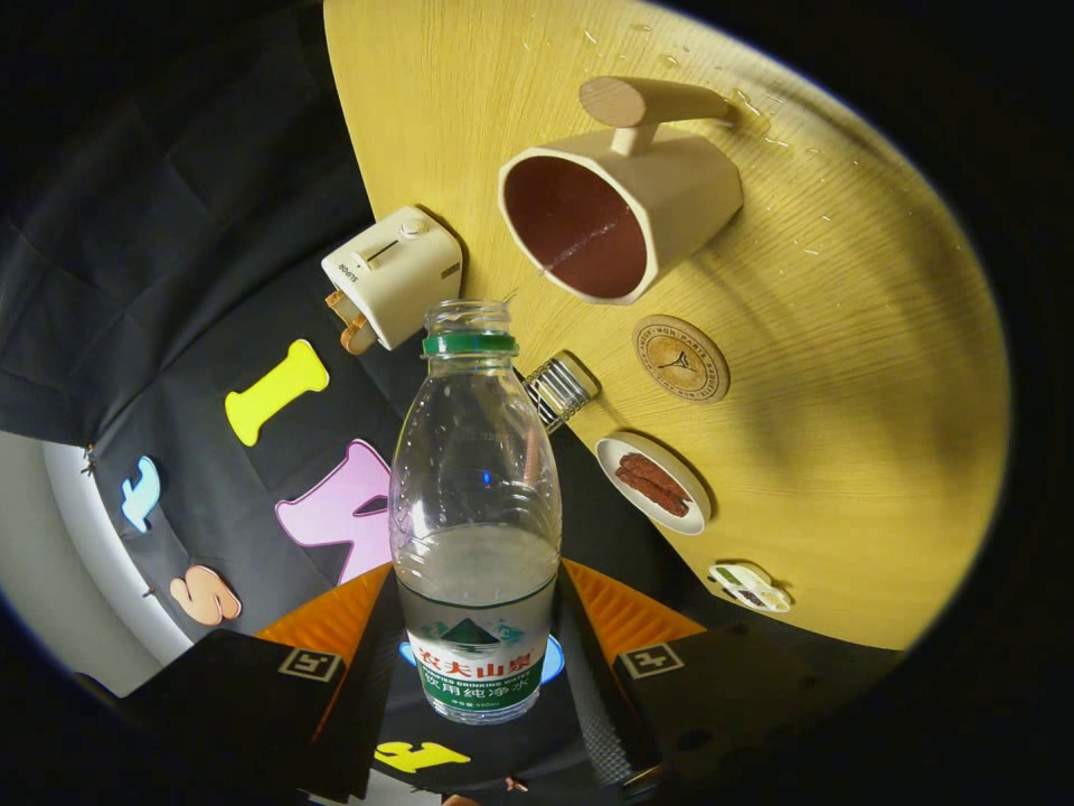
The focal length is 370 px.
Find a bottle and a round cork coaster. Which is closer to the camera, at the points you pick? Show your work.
Bottle: pixel (477, 511), depth ≈ 10.4 cm
Round cork coaster: pixel (680, 356), depth ≈ 27.4 cm
Comparison: 10.4 < 27.4
Closer to the camera: bottle
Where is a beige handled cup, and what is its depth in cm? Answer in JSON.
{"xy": [656, 211], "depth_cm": 9.2}
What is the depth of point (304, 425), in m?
0.73
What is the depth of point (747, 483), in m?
0.30
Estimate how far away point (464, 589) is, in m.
0.10
